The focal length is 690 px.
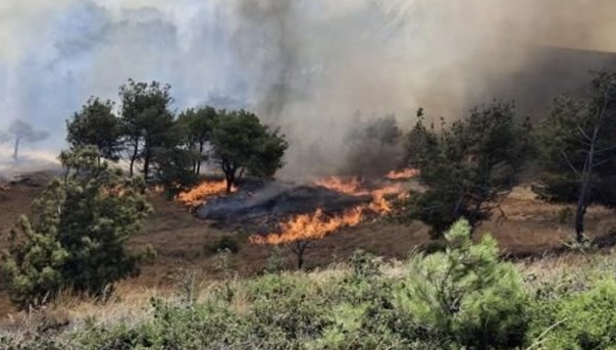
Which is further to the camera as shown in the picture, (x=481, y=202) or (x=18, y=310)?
(x=481, y=202)

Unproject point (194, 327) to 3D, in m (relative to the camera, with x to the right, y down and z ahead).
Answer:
(-1.28, 1.69, 7.93)

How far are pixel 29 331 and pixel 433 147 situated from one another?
1108 inches

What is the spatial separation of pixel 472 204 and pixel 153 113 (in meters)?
41.1

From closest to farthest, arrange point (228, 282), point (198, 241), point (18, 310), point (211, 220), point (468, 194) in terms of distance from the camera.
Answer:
point (228, 282), point (18, 310), point (468, 194), point (198, 241), point (211, 220)

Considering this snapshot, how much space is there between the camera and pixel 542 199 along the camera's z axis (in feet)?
122

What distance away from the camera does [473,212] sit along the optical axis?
33.6 meters

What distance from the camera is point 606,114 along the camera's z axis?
106 ft

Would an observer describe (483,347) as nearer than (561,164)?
Yes

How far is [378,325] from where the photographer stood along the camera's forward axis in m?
7.07

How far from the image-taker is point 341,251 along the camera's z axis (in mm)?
37010

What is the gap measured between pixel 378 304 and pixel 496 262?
5.60 ft

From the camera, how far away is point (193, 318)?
8359 millimetres

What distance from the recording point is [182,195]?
64.6 metres

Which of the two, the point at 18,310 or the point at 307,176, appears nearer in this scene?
the point at 18,310

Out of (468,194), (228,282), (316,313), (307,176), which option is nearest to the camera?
(316,313)

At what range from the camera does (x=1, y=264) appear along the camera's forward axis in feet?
64.7

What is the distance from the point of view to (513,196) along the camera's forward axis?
187ft

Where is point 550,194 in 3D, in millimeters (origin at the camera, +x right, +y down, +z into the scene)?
(12615, 949, 36739)

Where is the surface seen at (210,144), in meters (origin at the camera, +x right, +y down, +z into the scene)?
(-9.99, -3.18, 70.53)

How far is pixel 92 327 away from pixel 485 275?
479 cm

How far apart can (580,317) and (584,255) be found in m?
11.9

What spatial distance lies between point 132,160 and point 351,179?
2403 cm
